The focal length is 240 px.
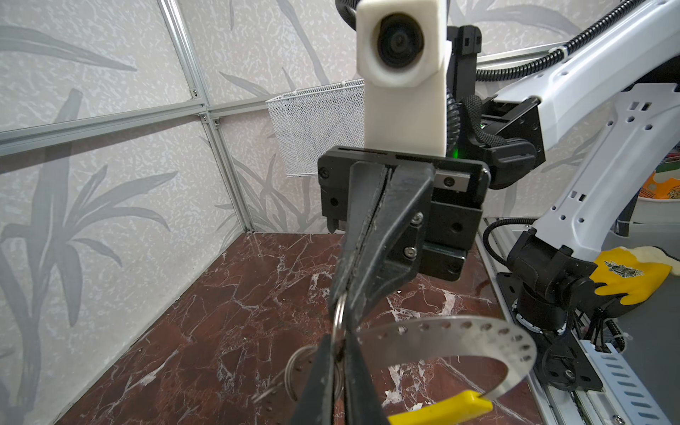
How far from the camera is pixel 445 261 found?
0.480ft

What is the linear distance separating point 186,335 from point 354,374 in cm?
55.6

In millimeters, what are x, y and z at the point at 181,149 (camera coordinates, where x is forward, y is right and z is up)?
(647, -429, 156)

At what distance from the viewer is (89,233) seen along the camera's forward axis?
462 mm

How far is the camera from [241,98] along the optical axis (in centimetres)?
67.8

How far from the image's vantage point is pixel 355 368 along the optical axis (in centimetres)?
7.3

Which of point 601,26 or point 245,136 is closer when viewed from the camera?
point 601,26

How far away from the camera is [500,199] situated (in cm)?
63.5

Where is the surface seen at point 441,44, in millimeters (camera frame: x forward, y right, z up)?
(90, 39, 59)

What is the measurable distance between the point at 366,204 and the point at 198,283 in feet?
2.16

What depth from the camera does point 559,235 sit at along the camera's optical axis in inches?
12.40

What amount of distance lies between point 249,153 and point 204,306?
0.43 meters

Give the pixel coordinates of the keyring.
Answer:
[288,375]

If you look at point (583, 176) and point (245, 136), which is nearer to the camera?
point (583, 176)

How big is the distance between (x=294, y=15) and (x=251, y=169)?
417 mm

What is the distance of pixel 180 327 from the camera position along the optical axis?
1.667 feet

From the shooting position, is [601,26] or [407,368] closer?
[601,26]

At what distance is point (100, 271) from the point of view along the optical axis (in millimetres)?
476
